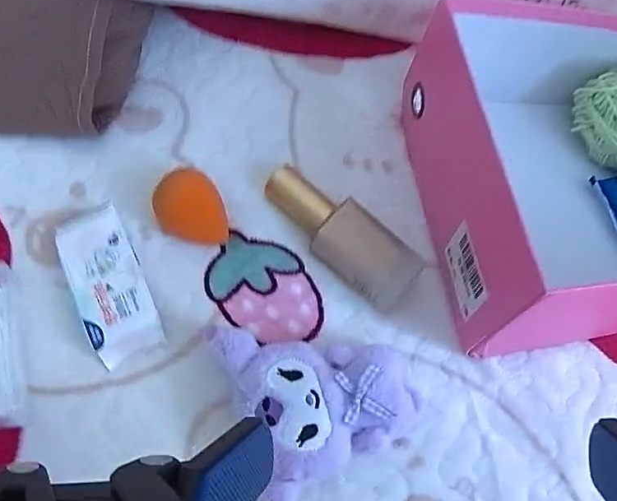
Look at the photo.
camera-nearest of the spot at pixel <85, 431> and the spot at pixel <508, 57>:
the spot at pixel <85, 431>
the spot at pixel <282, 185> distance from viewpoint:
38.1cm
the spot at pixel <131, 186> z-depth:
38.2cm
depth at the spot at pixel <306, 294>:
37.0cm
